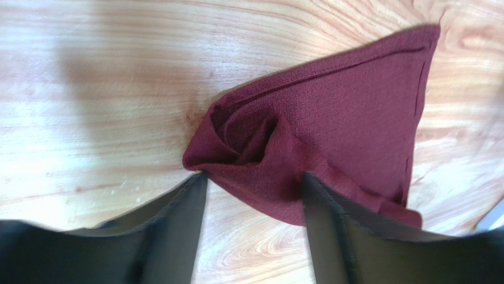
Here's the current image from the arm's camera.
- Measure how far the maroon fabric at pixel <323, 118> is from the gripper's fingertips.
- Looks like 7.0 cm.
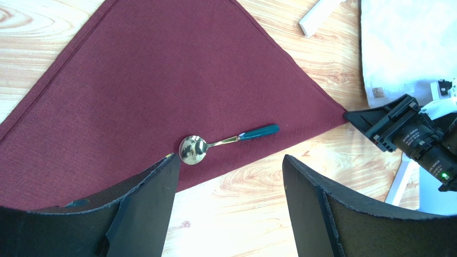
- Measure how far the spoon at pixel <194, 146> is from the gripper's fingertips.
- Looks like 18.9 cm.
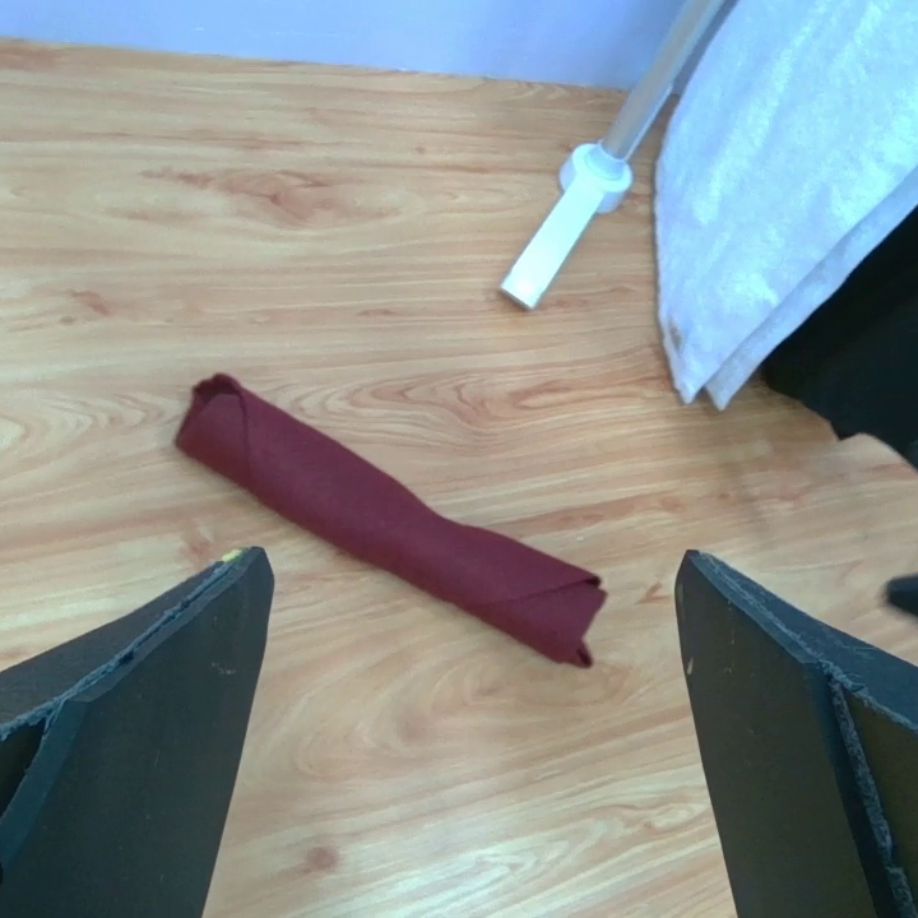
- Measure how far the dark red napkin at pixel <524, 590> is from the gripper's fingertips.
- Looks like 34.7 cm.
